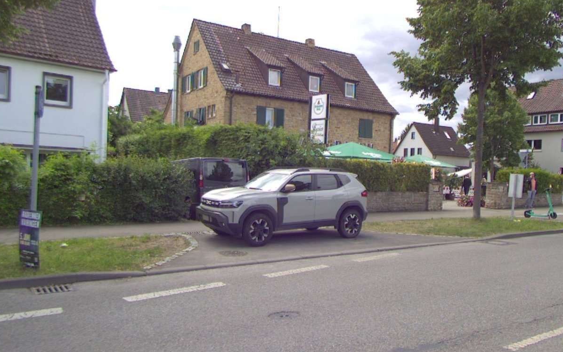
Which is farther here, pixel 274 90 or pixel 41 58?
pixel 274 90

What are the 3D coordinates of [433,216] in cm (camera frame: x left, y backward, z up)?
(-511, -1547, -132)

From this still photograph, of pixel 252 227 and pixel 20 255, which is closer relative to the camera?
pixel 20 255

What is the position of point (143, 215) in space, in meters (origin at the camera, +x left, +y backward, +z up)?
(3.88, -13.22, -1.06)

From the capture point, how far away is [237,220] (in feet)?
32.0

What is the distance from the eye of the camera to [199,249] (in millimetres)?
8911

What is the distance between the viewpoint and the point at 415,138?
64998 mm

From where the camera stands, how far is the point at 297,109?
32771 millimetres

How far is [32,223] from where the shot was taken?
22.7ft

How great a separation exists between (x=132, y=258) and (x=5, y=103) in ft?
52.7

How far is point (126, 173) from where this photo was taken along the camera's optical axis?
12917 millimetres

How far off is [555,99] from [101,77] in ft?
154

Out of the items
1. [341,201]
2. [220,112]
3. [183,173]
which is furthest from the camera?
[220,112]

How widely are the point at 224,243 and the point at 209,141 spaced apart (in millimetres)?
9204

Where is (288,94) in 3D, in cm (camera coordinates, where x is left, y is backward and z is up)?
(-48, -3210, 537)

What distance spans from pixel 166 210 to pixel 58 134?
36.1ft

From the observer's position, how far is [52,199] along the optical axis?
12.0m

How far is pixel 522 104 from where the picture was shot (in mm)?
52413

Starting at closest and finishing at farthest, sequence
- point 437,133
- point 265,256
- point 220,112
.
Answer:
point 265,256 → point 220,112 → point 437,133

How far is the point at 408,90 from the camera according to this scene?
16.5m

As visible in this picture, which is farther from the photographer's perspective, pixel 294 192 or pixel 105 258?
pixel 294 192

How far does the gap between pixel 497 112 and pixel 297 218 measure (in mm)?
41033

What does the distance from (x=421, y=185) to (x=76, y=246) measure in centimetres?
1516
